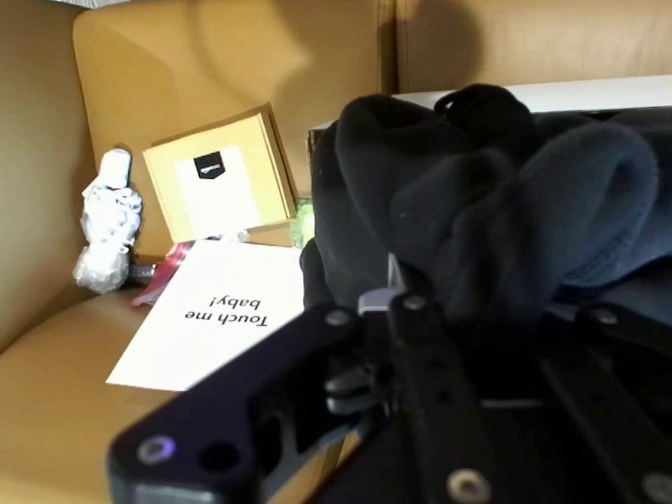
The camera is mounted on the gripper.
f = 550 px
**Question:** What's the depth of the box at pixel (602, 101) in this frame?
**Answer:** Looks like 0.515 m.

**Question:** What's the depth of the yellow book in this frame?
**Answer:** Its depth is about 0.871 m.

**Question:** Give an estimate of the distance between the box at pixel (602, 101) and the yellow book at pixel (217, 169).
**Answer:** 0.563 m

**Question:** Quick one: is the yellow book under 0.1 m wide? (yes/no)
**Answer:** no

